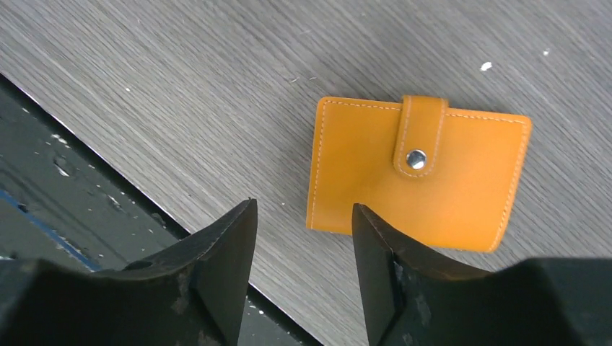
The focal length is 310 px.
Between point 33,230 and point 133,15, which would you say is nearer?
point 133,15

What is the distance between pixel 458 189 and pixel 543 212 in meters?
0.063

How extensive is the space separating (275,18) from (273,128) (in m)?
0.059

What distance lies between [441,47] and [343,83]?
54mm

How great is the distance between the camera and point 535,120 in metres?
0.166

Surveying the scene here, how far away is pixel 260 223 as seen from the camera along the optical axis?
0.195 metres

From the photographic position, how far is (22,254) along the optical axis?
0.216m

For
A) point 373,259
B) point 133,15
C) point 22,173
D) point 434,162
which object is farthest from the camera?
point 22,173

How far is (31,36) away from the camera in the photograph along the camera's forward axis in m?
0.183

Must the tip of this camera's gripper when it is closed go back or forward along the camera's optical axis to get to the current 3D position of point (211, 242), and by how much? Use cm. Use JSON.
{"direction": "back", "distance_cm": 5.6}

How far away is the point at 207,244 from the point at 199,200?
11.1cm

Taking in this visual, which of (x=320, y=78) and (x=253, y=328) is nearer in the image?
(x=320, y=78)

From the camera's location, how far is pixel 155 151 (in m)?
0.192

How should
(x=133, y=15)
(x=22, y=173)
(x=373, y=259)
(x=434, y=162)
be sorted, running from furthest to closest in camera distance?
(x=22, y=173), (x=133, y=15), (x=434, y=162), (x=373, y=259)

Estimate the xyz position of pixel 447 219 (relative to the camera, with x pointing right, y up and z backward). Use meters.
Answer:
(0.073, -0.024, -0.162)

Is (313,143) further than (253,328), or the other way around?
(253,328)

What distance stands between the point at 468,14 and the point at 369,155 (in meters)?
0.088

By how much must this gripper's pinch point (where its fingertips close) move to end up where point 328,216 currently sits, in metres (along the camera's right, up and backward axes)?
(0.014, -0.006, -0.020)

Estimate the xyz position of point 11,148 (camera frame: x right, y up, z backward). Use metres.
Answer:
(-0.192, 0.017, -0.200)

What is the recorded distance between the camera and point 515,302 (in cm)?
3.8

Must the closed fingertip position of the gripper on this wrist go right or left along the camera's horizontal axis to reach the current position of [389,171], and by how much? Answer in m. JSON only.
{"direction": "right", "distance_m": 0.045}

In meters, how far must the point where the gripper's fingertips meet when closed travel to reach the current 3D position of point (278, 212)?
0.046

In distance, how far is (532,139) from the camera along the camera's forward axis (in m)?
0.168

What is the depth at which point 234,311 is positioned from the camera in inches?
4.30

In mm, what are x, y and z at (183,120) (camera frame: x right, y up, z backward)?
(-74, 32, -185)

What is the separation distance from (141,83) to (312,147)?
0.110 meters

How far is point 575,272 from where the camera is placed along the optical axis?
0.034 metres
